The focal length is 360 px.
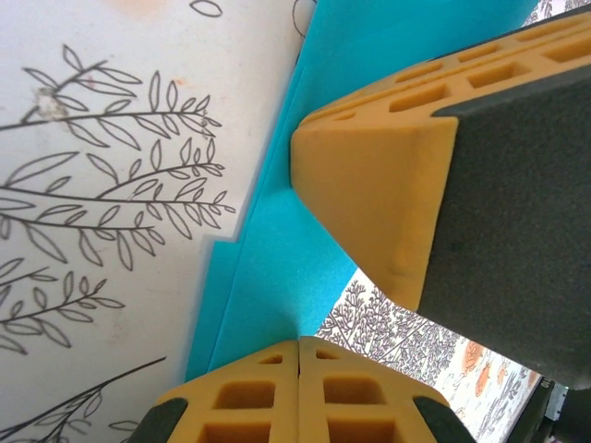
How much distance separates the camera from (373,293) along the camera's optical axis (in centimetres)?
11.9

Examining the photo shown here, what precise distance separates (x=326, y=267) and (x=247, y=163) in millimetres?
38

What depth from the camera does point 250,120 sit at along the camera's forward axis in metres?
0.075

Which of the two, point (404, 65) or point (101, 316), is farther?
point (404, 65)

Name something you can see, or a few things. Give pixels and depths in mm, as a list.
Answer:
- paper [277, 239]: 86 mm

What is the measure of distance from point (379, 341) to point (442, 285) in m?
0.075

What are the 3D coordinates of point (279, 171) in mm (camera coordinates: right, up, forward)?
(-3, 11, 82)

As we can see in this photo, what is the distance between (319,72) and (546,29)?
0.155 ft

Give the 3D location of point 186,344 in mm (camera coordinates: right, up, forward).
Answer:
(-22, -26, 76)

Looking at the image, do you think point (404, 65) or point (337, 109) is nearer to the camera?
point (337, 109)

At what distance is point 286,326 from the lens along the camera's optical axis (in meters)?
0.093

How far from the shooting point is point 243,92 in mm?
73

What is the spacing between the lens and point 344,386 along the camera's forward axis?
72 millimetres

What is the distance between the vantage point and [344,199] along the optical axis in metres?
0.069

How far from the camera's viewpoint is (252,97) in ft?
0.244

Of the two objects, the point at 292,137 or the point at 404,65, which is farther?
the point at 404,65

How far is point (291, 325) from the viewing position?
94 mm
